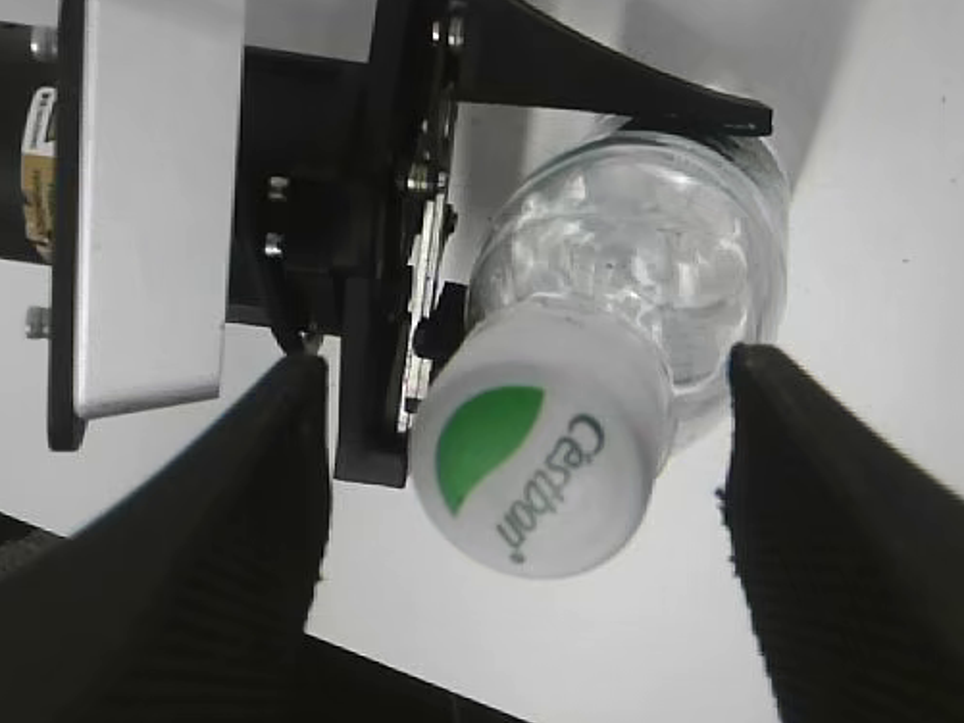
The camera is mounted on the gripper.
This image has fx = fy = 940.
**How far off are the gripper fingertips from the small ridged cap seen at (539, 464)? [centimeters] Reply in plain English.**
The small ridged cap seen at (539, 464) sits 0.8 centimeters from the gripper's fingertips.

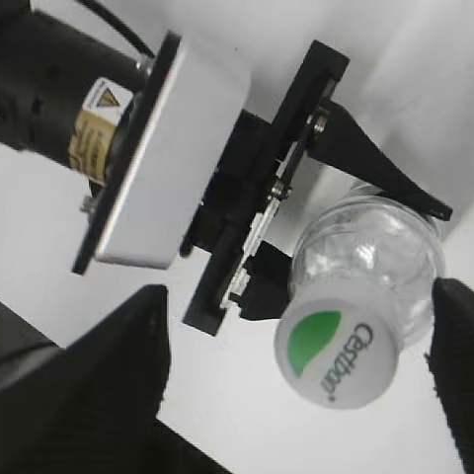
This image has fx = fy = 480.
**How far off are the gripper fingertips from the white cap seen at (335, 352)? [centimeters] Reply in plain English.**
The white cap seen at (335, 352) sits 1.2 centimeters from the gripper's fingertips.

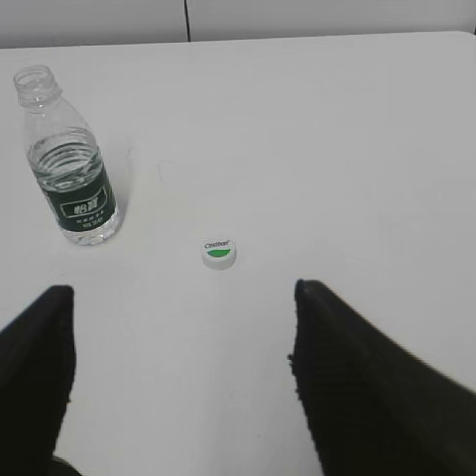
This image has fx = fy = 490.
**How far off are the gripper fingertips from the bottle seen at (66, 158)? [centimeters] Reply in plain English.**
The bottle seen at (66, 158) sits 29.9 centimeters from the gripper's fingertips.

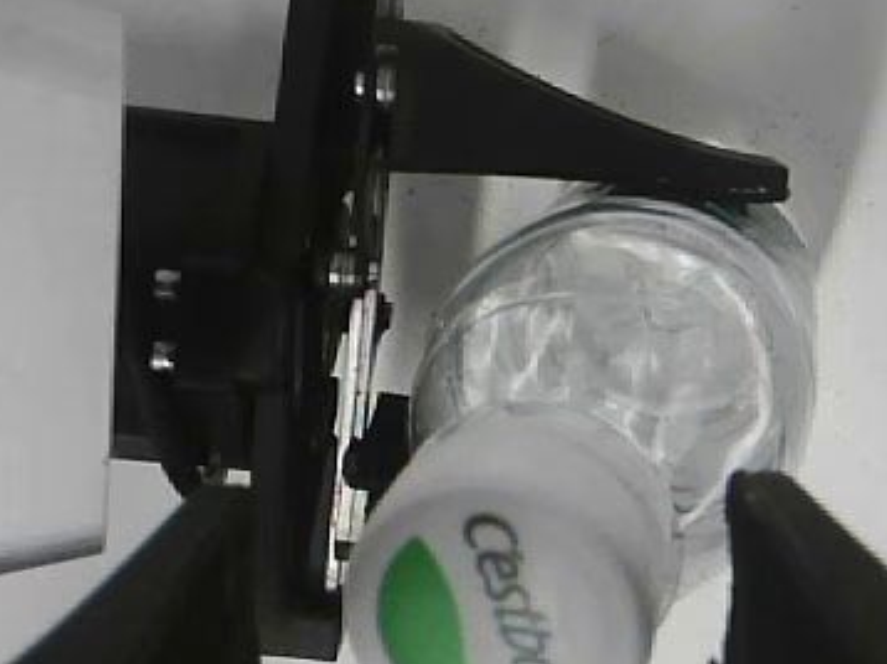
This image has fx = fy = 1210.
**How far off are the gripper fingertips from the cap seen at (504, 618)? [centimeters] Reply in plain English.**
The cap seen at (504, 618) sits 0.6 centimeters from the gripper's fingertips.

